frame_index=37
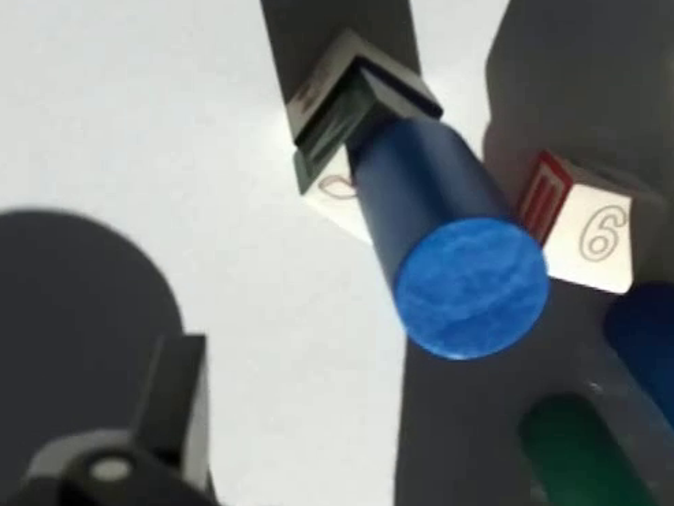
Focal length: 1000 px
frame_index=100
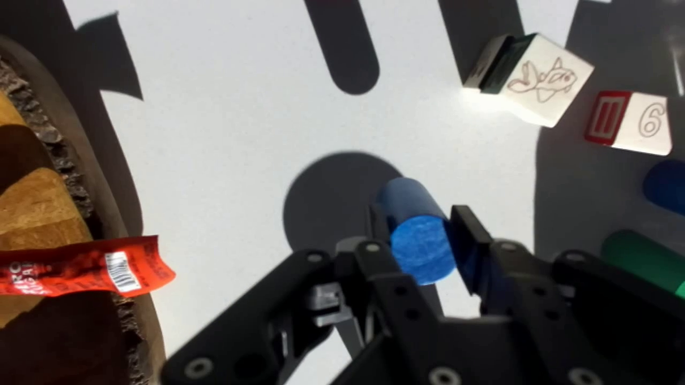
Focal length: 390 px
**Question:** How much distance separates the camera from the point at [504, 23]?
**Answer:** 221 mm

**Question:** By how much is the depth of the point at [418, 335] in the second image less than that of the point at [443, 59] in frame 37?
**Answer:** 212 mm

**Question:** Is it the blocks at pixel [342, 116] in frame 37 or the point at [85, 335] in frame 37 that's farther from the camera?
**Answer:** the point at [85, 335] in frame 37

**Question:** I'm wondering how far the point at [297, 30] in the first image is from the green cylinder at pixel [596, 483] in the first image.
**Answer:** 162 mm

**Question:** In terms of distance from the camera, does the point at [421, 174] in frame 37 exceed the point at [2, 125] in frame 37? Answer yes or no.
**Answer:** no

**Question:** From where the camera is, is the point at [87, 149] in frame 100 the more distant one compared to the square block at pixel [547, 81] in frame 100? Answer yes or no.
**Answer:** yes

